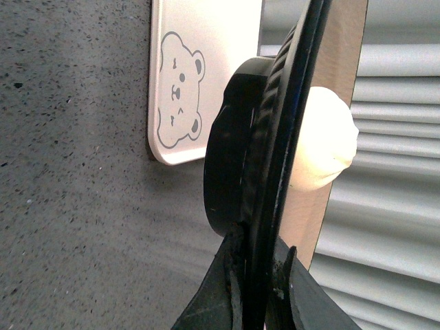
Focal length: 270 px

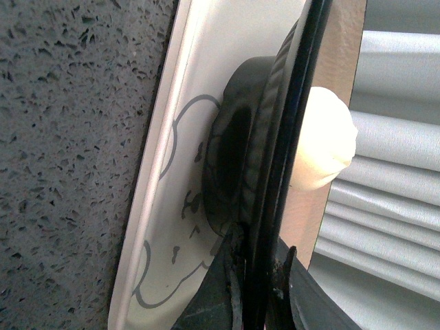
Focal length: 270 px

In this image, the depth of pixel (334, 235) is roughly 38.2 centimetres.
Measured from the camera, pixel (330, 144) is 12.7 centimetres away.
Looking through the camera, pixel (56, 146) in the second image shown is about 8.0 centimetres away.
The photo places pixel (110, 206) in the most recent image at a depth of 10.2 centimetres.
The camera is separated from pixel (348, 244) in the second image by 37.2 centimetres.
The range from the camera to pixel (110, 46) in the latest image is 8.4 centimetres.
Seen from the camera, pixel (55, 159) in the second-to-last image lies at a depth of 16.8 centimetres.
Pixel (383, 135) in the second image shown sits 35.0 centimetres from the camera.
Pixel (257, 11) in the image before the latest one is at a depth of 50.1 centimetres.
